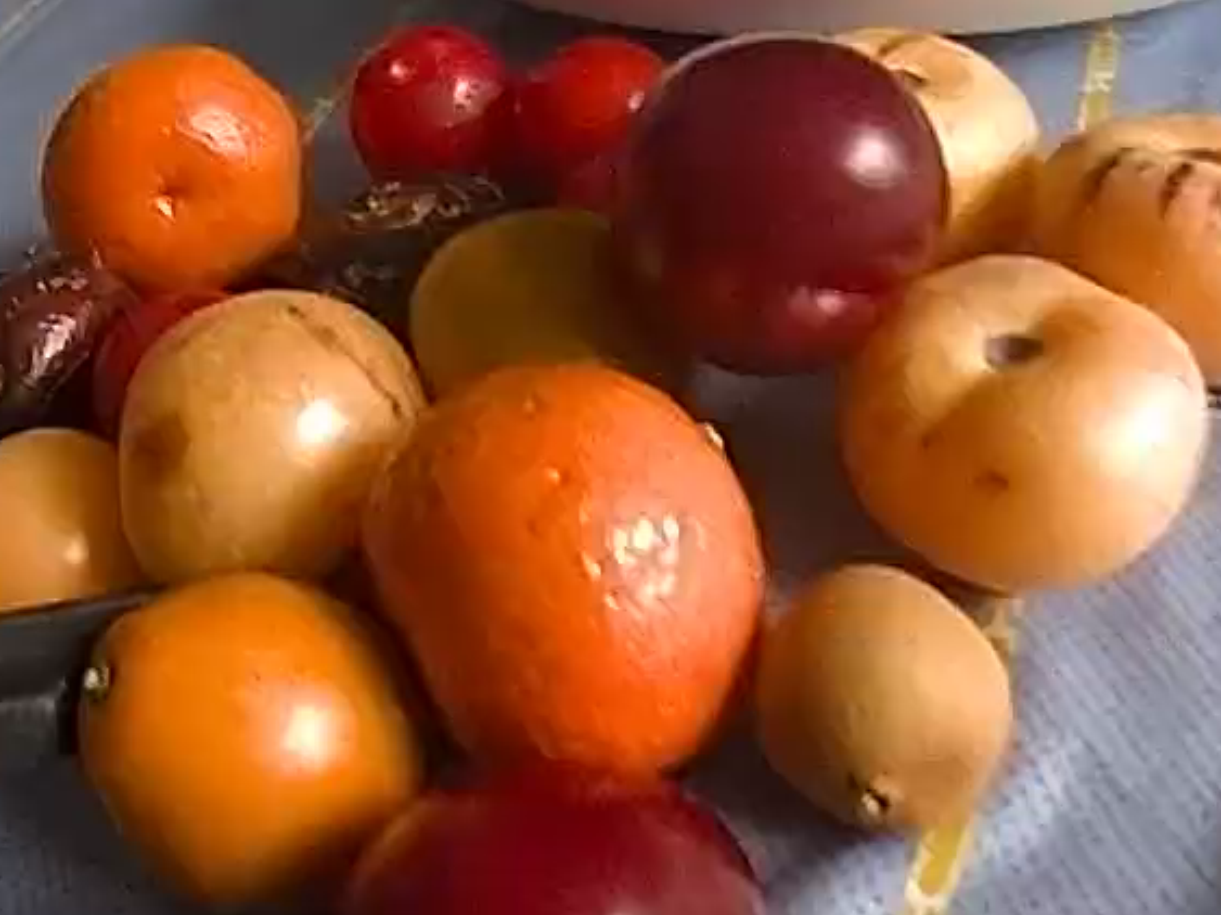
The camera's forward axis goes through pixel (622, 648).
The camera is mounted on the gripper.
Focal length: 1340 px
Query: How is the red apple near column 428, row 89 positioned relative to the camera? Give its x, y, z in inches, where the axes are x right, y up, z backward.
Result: (-1.2, 3.5, -8.3)
